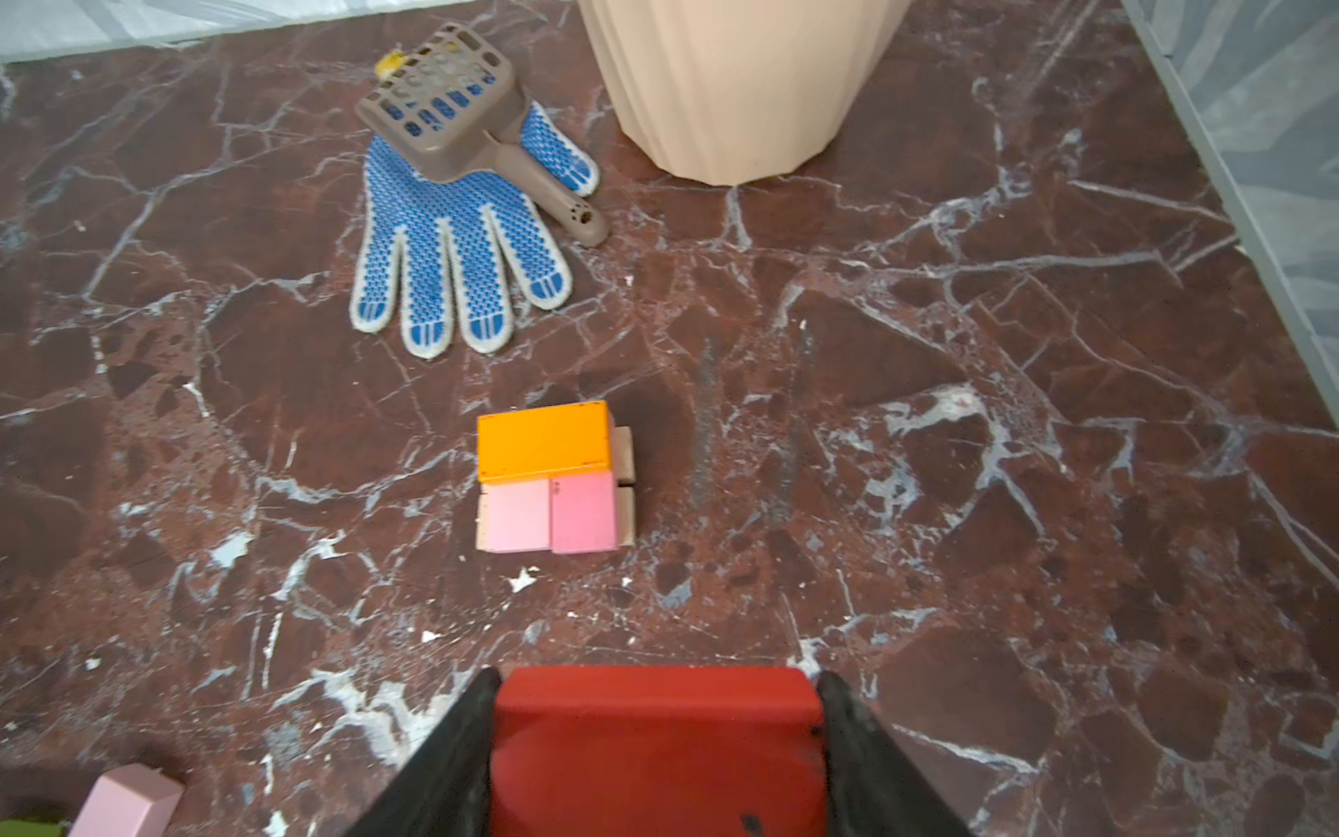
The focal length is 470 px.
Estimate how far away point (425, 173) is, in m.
0.298
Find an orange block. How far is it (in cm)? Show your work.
Position in the image: (538, 441)
Opposite edges: (478, 450), (610, 434)
Apparent span = √((610 - 478)² + (450 - 434)²) = 133 px
Actual span ≈ 5.8 cm
Depth = focal length · actual span / apparent span = 470 · 5.8 / 133 = 20.5 cm
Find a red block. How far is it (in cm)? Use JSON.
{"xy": [657, 755], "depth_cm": 8.1}
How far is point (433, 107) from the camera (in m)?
0.288
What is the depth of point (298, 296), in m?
0.290
